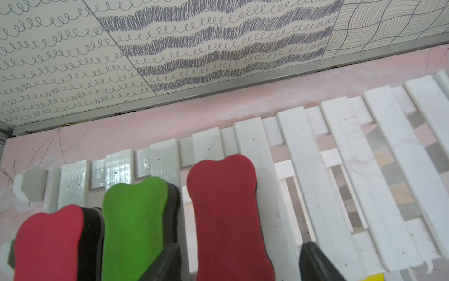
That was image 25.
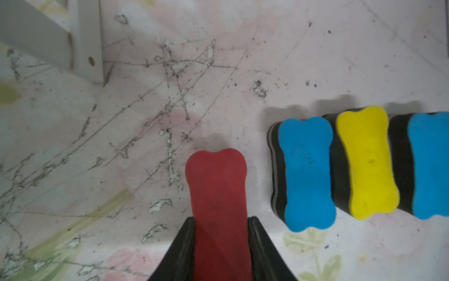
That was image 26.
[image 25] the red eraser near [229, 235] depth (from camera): 10.5 cm
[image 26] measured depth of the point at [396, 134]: 11.6 cm
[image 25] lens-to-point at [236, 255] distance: 10.1 cm
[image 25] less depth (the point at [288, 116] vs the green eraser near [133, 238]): The green eraser near [133, 238]
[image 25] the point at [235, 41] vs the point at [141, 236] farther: The point at [235, 41]
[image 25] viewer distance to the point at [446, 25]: 44.3 cm
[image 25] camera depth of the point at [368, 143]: 12.7 cm
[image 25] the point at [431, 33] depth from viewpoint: 46.2 cm
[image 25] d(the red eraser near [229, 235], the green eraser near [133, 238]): 4.9 cm
